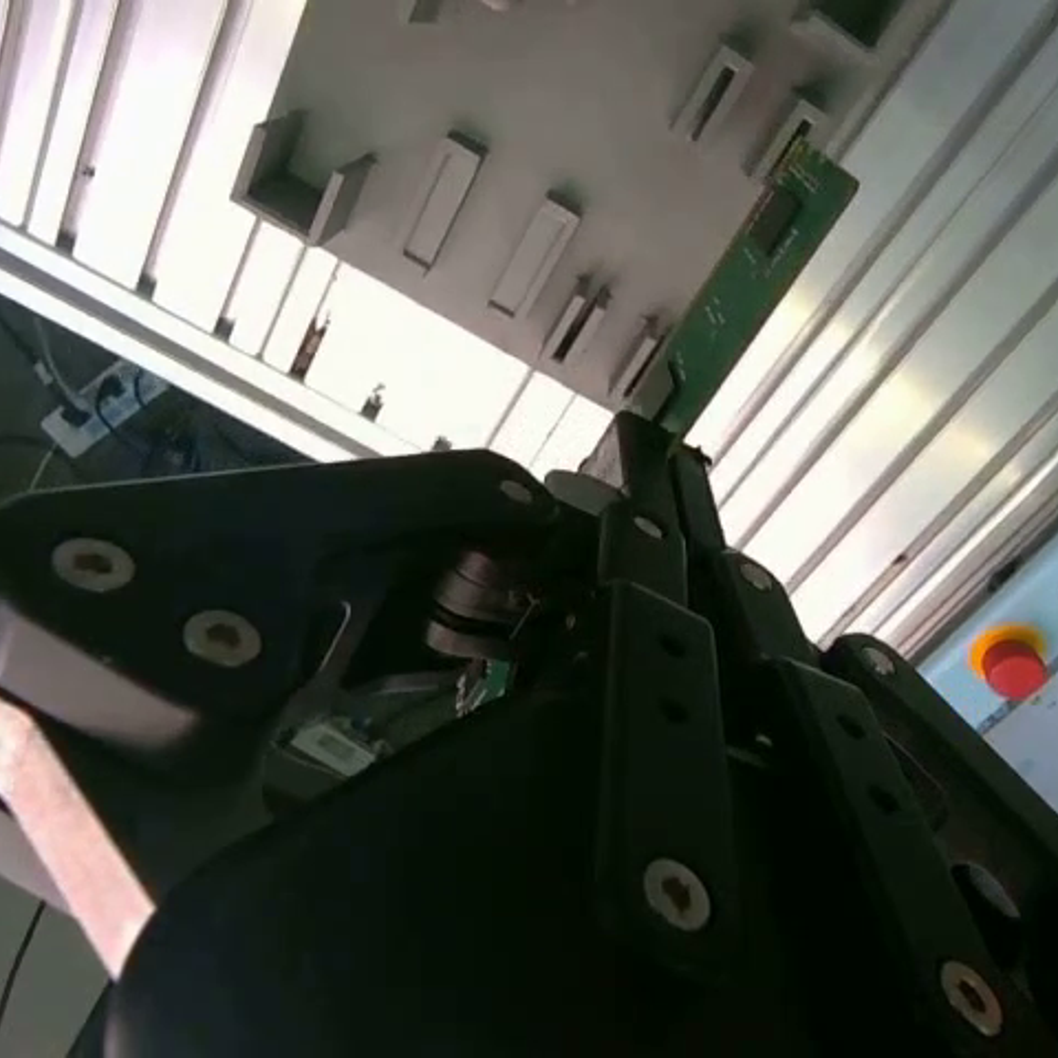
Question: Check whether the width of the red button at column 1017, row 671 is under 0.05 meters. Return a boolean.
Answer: True

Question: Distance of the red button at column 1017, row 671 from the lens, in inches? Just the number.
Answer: 17.0

